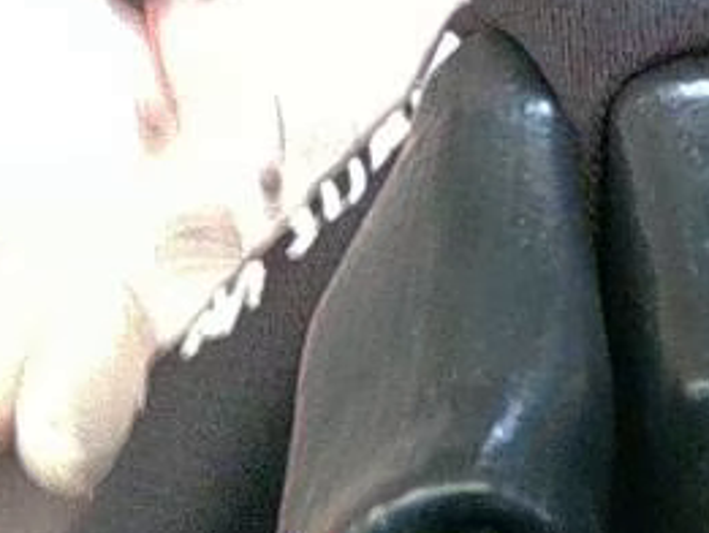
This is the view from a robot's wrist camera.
Input: Is point x=647, y=259 more than 0.032 meters from where the picture was taken?
1) Yes
2) No
Output: 1)
Input: Is point x=243, y=202 more than 2 meters from where the picture was taken?
1) Yes
2) No
Output: 2)
Input: Is point x=598, y=39 more than 0.036 meters from where the picture was taken?
1) Yes
2) No
Output: 1)
Input: Is point x=17, y=276 more than 0.3 meters from where the picture was taken?
1) No
2) Yes
Output: 2)
Input: Is point x=167, y=237 more than 0.39 meters from where the picture was taken?
1) No
2) Yes
Output: 2)
Input: Is point x=661, y=229 more than 0.05 meters from where the picture was taken?
1) Yes
2) No
Output: 1)
